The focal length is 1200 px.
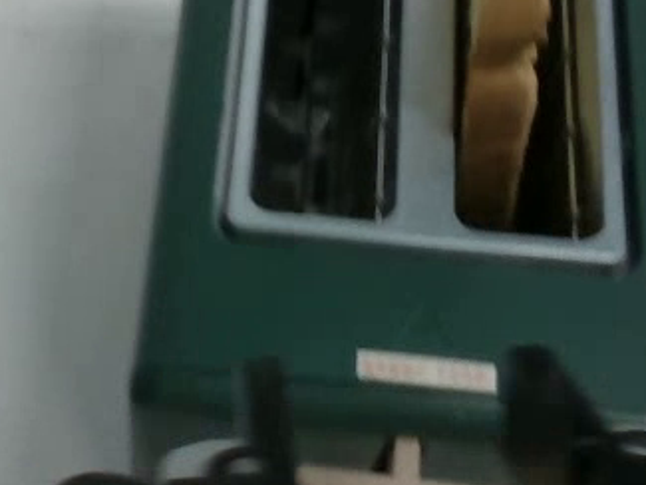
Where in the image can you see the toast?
[501, 18]

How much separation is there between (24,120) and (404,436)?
0.27 meters

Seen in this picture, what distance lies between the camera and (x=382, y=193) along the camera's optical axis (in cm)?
31.0

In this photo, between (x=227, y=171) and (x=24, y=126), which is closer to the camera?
(x=227, y=171)

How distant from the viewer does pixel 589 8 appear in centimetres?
32.8

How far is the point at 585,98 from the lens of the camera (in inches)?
12.60

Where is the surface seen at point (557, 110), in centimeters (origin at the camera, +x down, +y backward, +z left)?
(-3.5, -33.1, -6.2)

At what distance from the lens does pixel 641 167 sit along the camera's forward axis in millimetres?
304

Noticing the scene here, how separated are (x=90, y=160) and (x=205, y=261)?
0.691ft

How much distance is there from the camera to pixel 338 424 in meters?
0.28

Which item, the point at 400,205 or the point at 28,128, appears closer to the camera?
the point at 400,205

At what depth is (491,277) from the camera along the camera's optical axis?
293 millimetres

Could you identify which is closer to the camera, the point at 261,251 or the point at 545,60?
the point at 261,251

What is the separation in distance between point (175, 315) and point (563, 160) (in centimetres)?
11.3

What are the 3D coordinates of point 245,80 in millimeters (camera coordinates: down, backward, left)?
(-42, -310, 20)

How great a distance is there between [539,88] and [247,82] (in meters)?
0.09

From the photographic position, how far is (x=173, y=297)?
0.28m

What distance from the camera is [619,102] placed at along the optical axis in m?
0.32
